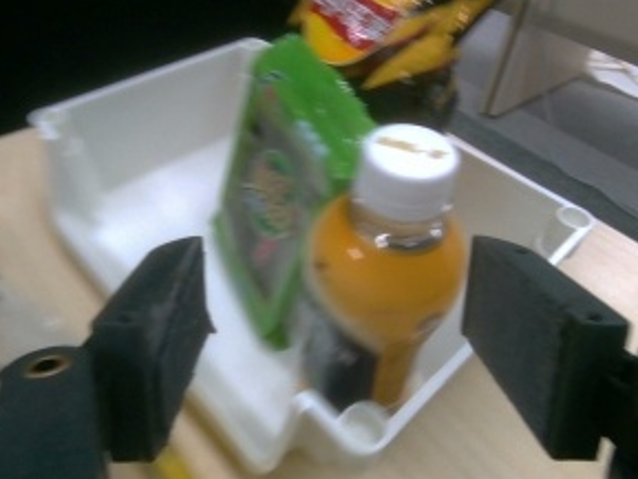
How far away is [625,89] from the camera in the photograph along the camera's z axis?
1879 millimetres

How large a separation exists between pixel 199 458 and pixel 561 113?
72.38 inches

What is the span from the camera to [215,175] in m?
0.393

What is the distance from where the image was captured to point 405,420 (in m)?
0.180

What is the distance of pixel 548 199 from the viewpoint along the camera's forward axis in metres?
0.278

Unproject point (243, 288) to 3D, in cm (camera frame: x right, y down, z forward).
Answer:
(-4.7, 3.0, 29.6)

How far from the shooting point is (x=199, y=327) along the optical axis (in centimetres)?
9.4

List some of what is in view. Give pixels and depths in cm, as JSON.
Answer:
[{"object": "white-capped bottle", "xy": [389, 272], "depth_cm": 15.8}]

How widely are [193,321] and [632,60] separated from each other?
5.205ft

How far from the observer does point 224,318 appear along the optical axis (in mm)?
299

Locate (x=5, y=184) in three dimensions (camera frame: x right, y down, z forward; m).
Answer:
(-0.252, -0.044, 0.371)

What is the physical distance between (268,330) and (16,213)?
8.82 inches

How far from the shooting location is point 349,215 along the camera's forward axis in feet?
0.549

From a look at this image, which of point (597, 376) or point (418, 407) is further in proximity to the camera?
point (418, 407)

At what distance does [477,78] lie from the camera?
186.8 centimetres

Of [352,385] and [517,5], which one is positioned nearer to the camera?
[352,385]

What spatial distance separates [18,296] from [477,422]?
11.29 inches

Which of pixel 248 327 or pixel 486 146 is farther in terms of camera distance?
pixel 486 146
